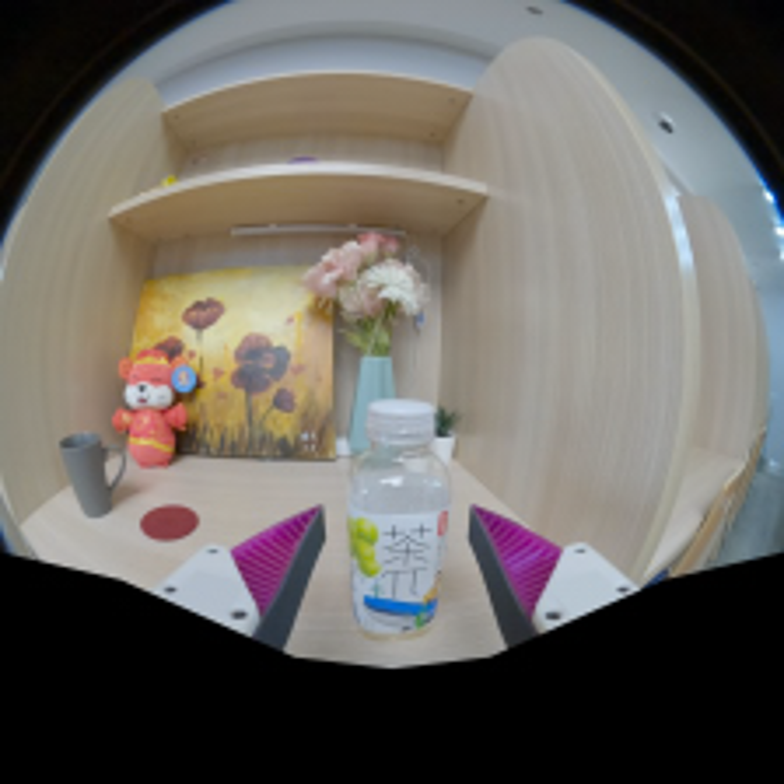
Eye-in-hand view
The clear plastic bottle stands 17.8 centimetres high.
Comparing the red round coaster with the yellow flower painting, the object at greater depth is the yellow flower painting.
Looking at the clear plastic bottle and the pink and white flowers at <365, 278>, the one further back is the pink and white flowers.
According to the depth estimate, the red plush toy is 43.1 centimetres from the camera.
